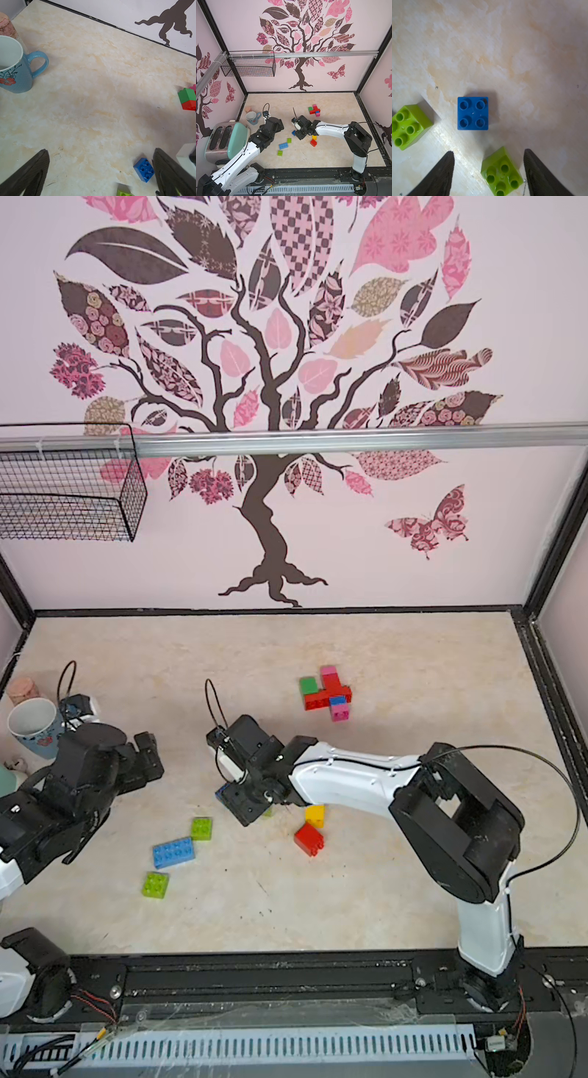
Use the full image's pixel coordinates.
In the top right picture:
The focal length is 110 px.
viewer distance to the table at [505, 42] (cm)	13.1
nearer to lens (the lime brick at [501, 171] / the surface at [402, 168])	lime brick at [501, 171]
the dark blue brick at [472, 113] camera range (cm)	11.2
